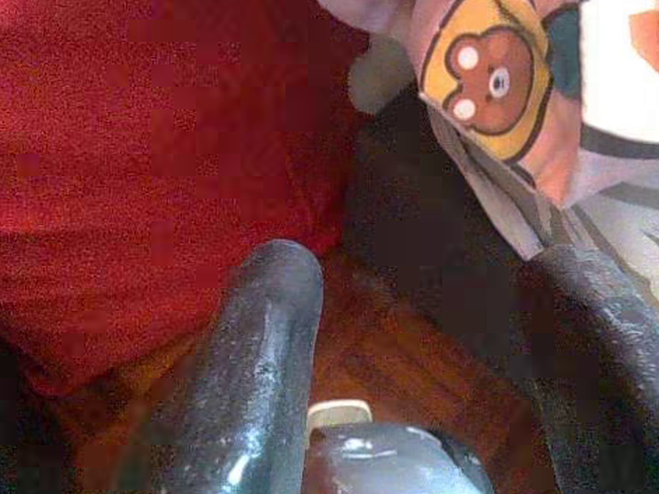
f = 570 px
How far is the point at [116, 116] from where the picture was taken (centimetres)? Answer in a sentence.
The camera sees the point at [116, 116] at a depth of 37.1 cm.

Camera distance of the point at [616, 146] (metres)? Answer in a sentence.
Measured from the camera, the point at [616, 146] is 0.216 m away.

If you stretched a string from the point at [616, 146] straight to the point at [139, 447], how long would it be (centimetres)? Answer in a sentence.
A straight line from the point at [616, 146] to the point at [139, 447] would be 21.4 cm long.

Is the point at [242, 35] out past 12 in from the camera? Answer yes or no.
Yes

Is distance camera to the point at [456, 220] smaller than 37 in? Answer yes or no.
Yes

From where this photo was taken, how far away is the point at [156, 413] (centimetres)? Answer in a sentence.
The point at [156, 413] has a depth from the camera of 6.4 cm.

